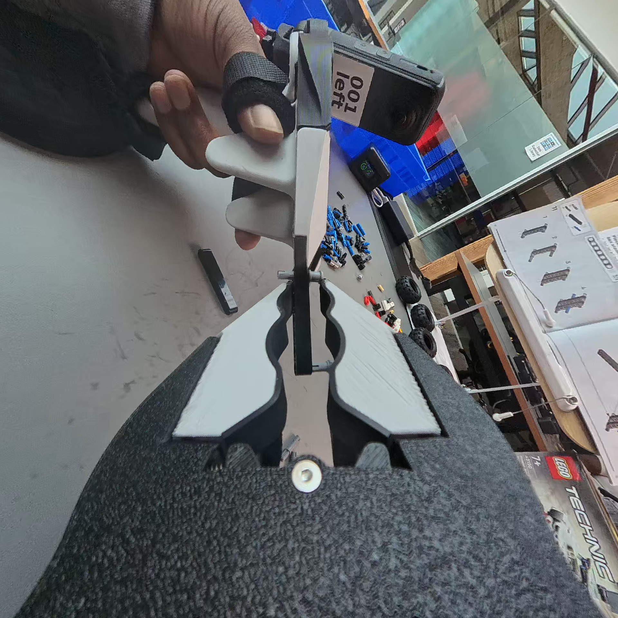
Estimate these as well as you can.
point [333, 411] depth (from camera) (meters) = 0.075
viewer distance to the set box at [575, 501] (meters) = 0.335
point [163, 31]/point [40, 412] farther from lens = point [163, 31]
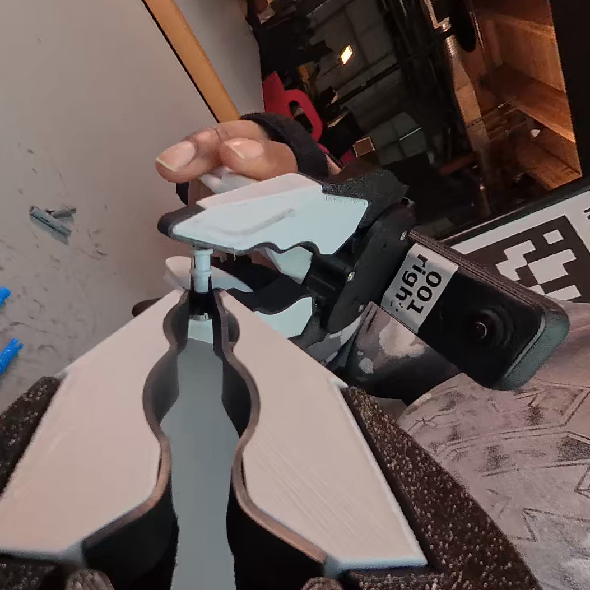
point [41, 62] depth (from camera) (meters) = 0.286
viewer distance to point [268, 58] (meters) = 3.445
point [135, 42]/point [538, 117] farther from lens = point [538, 117]
